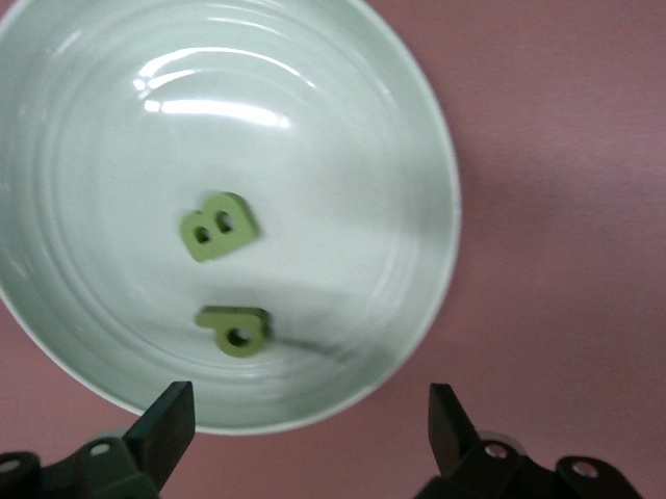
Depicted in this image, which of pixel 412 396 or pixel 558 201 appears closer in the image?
pixel 558 201

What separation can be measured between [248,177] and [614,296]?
17.8 cm

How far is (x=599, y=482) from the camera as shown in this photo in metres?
0.09

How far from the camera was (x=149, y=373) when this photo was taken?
199 millimetres

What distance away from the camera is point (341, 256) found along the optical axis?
183 mm

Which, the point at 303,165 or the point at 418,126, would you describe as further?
the point at 303,165

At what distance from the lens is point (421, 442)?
218mm

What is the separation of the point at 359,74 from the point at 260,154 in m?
0.05

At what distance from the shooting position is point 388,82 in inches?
5.90

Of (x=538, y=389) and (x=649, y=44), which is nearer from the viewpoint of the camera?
(x=649, y=44)

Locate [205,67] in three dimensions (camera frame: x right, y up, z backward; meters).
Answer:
(-0.054, 0.077, -0.164)

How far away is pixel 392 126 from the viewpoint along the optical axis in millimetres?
161

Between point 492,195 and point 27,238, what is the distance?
0.21m

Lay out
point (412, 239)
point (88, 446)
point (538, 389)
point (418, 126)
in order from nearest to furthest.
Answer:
point (88, 446) < point (418, 126) < point (412, 239) < point (538, 389)

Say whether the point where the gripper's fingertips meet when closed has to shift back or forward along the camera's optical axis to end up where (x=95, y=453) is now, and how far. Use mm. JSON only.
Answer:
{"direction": "back", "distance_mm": 62}

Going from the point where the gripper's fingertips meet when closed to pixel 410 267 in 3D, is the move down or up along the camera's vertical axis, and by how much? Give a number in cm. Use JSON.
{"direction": "up", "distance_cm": 5.6}

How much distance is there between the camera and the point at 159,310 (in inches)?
7.77

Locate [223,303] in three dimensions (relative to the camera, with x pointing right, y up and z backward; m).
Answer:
(-0.055, -0.024, -0.194)

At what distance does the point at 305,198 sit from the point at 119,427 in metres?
0.17

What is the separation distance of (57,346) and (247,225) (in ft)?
0.35

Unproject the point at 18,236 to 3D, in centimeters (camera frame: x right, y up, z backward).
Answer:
(-14.1, 0.8, -17.7)

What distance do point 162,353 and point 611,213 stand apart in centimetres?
22.1

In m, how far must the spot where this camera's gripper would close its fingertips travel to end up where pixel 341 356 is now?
0.03

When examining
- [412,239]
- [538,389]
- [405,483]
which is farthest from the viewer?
[405,483]

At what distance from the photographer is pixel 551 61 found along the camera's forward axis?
0.529ft

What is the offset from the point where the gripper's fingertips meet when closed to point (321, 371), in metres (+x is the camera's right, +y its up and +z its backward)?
(0.003, 0.006, -0.027)

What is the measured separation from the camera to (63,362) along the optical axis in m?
0.18
